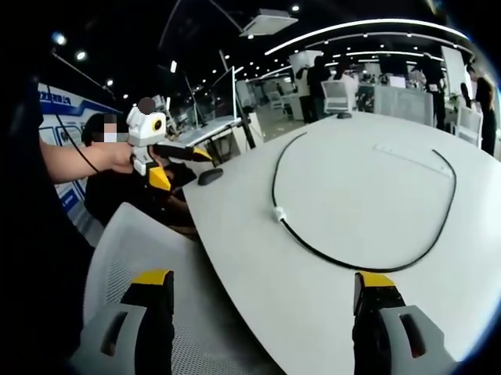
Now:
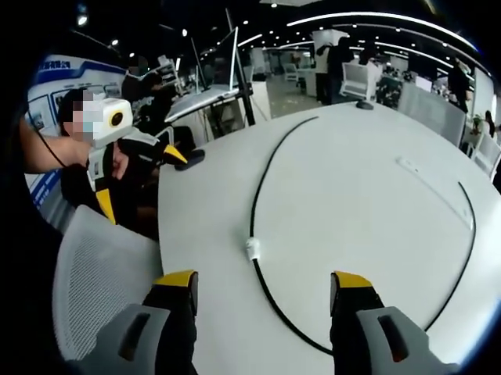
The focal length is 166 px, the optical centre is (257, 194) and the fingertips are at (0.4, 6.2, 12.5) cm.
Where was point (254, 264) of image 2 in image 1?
[283, 222]
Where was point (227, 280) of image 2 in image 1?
[263, 238]
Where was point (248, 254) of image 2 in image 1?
[276, 217]
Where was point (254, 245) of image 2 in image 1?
[280, 210]
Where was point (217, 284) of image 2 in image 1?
[256, 243]
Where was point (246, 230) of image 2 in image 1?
[270, 207]
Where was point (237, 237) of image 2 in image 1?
[264, 211]
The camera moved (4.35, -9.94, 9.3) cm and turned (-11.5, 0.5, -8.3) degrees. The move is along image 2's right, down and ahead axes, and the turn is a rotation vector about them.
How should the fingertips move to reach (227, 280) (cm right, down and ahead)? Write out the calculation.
In image 1: (263, 238)
Lens distortion: too large to triangulate
Depth by eye ≈ 20.8 cm
Right of the camera ≈ -4.3 cm
Down from the camera ≈ 12.2 cm
From the fingertips = (right, down, depth) − fingertips = (-4.3, 12.2, 20.8) − (0.4, 6.2, 12.5) = (-4.7, 6.0, 8.3) cm
Between the fingers? no
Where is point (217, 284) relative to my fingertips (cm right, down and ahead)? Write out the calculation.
In image 1: (256, 243)
Lens distortion: too large to triangulate
Depth by eye ≈ 20.5 cm
Right of the camera ≈ -5.8 cm
Down from the camera ≈ 12.9 cm
From the fingertips = (right, down, depth) − fingertips = (-5.8, 12.9, 20.5) − (0.4, 6.2, 12.5) = (-6.2, 6.7, 8.0) cm
Between the fingers? no
